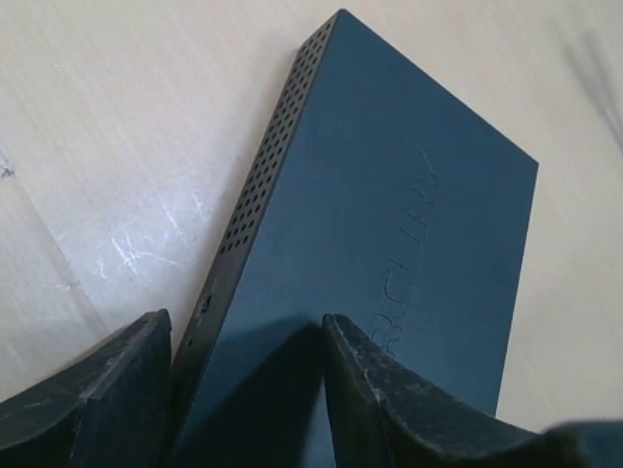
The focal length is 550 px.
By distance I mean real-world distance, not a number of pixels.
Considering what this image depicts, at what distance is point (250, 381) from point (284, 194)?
5.0 centimetres

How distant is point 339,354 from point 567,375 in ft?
0.552

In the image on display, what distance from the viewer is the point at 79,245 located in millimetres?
143

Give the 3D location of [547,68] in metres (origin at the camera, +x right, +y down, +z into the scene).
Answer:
(0.115, -0.080, 0.283)

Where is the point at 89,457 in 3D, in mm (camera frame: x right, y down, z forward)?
(-33, 34, 79)

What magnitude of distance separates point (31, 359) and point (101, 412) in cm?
5.8

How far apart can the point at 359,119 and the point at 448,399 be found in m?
0.103

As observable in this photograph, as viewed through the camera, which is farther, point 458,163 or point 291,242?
point 458,163

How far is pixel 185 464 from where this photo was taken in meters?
0.120

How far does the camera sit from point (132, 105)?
0.525 ft

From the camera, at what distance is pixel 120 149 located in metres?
0.155

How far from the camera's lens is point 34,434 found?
0.211 ft

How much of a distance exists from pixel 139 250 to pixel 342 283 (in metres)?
0.057

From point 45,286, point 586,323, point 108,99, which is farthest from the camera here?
point 586,323

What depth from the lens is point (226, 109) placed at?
0.581ft

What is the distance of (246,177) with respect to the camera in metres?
0.176

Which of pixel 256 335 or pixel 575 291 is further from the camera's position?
pixel 575 291

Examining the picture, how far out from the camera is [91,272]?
0.143 m

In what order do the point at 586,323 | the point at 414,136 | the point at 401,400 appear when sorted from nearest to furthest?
the point at 401,400 < the point at 414,136 < the point at 586,323

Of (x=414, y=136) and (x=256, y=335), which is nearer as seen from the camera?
(x=256, y=335)

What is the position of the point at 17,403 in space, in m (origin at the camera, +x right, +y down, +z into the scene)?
(-0.046, 0.027, 0.082)

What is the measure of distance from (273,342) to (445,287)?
0.208ft

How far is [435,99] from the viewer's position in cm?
19.0
